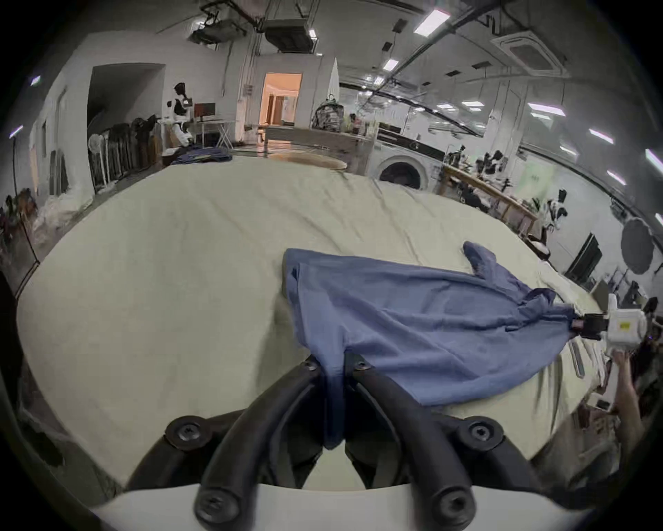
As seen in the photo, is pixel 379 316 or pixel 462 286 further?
pixel 462 286

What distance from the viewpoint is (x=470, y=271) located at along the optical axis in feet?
1.34

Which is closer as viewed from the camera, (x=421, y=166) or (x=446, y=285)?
(x=446, y=285)

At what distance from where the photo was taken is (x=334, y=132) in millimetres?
1293

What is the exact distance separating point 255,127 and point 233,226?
1324mm

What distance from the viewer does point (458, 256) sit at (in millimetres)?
460

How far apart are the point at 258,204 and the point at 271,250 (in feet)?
0.61

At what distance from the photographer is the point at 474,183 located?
4.394ft

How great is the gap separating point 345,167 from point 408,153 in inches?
22.71

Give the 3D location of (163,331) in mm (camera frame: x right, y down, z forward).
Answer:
(-208, 80, 175)

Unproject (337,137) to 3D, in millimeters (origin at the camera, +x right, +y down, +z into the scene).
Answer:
(41, -979, 1298)

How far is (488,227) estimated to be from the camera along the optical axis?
77.7 cm

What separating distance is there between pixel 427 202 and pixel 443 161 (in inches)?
34.63

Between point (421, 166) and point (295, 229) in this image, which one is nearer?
point (295, 229)

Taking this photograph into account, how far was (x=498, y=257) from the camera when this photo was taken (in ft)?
1.73

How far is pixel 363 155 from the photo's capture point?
1.39m

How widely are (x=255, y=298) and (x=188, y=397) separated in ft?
0.49

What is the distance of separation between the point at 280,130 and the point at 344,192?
1.10 meters

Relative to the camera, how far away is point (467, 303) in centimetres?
25.1

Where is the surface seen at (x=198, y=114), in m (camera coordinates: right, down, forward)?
(-3.215, -3.644, 3.069)

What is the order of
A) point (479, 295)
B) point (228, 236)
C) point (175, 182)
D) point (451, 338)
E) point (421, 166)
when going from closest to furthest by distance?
point (451, 338) < point (479, 295) < point (228, 236) < point (175, 182) < point (421, 166)

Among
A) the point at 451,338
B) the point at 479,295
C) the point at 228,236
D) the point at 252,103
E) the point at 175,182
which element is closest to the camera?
the point at 451,338

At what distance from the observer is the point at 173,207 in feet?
1.21
